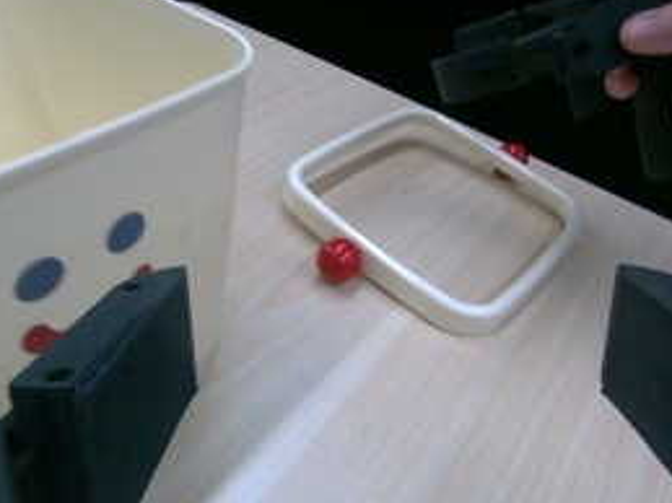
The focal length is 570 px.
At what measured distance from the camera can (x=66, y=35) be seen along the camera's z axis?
0.804 ft

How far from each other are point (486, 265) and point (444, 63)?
0.13 m

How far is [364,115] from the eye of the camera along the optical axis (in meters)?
0.47

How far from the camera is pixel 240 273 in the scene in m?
0.31

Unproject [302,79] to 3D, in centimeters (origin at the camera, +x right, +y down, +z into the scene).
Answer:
(-2.9, -15.1, 49.7)

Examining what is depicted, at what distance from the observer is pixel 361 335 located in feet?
0.97

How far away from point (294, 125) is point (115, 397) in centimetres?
38.3

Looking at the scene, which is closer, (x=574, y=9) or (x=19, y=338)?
(x=19, y=338)

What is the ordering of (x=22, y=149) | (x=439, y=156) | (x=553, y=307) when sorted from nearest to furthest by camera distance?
(x=22, y=149), (x=553, y=307), (x=439, y=156)

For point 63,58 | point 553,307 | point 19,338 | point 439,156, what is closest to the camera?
point 19,338

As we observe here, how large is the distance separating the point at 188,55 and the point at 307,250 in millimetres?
150

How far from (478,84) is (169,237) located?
176 millimetres

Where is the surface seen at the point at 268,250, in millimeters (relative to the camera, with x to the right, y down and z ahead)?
(-39, -1, 331)

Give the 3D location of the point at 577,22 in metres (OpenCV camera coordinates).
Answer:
(0.110, -0.104, 0.252)

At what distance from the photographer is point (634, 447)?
0.27m

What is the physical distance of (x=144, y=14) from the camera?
0.698 ft

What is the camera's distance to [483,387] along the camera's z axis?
28.1 centimetres

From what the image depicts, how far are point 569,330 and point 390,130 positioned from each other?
190 mm

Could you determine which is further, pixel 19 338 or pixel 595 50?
pixel 595 50

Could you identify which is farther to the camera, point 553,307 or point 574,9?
point 553,307

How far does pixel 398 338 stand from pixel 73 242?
0.18 m

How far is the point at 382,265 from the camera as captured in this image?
1.025ft

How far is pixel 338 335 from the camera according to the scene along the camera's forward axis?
29.2cm
